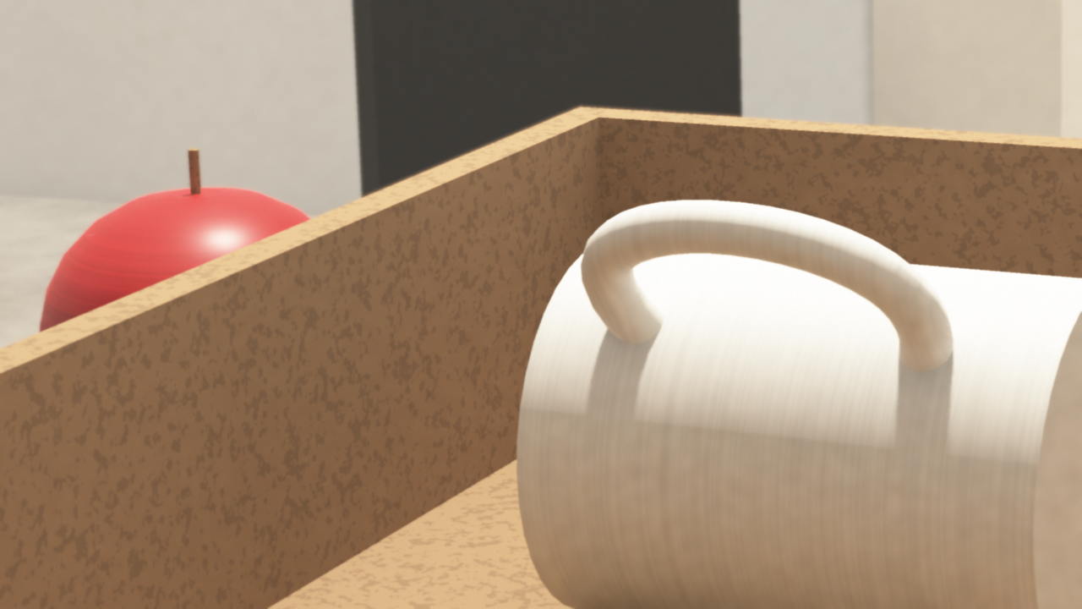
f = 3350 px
The image puts the mug at pixel 799,423 at a depth of 0.617 m.
The z-distance from the camera to pixel 396,375 is 0.727 m.
The distance between the lens and pixel 1020,198 is 0.762 m.
From pixel 1063,184 to the mug at pixel 799,423 it is 0.164 m.
Of pixel 686,363 and pixel 1063,184, the camera is closer to pixel 686,363.
